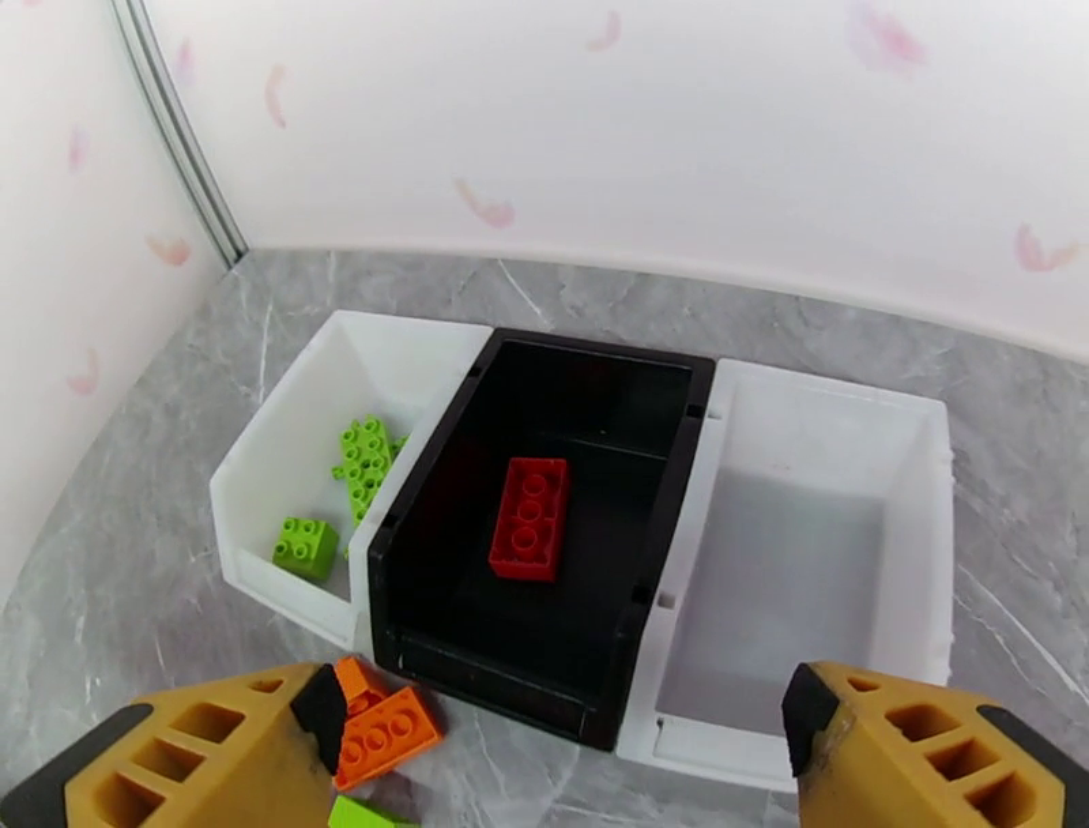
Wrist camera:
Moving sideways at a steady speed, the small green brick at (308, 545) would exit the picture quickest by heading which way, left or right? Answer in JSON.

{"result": "left"}

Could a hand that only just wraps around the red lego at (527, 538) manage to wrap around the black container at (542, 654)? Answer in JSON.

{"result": "no"}

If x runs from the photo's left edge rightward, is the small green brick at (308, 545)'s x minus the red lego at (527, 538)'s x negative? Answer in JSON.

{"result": "yes"}

